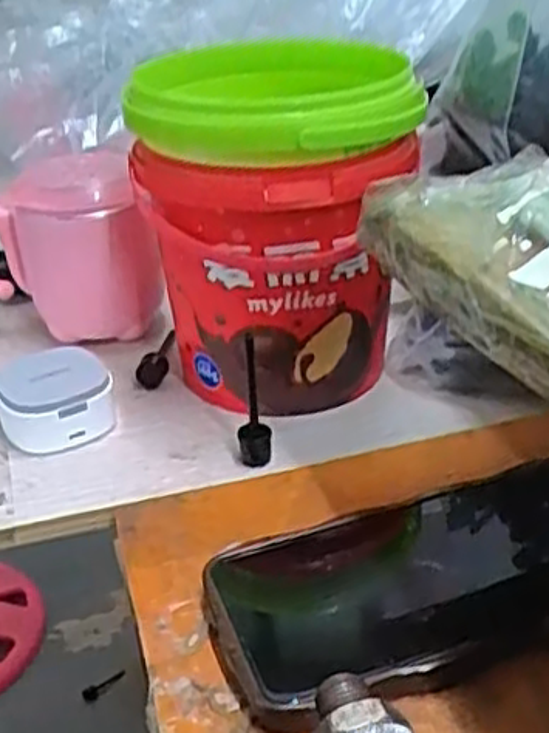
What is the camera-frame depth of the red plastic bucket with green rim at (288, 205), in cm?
45.2
